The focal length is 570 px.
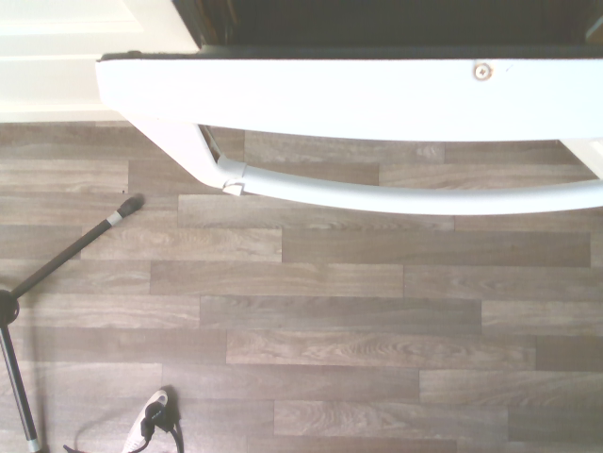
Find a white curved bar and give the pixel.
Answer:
[396, 193]

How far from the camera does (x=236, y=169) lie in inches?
16.87

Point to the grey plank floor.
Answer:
[311, 321]

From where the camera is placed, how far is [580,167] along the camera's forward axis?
126.2 cm
